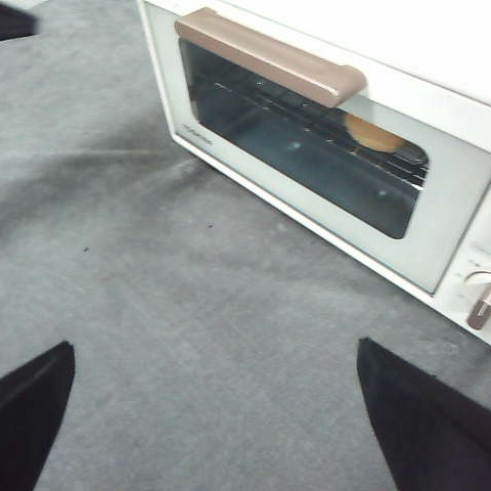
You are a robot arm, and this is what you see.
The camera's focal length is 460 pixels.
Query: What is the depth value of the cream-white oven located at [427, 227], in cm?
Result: About 30.0 cm.
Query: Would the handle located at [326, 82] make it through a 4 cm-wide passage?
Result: yes
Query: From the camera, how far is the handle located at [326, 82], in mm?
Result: Around 246 mm.
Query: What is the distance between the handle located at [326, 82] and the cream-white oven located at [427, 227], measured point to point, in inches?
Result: Roughly 4.8 in.
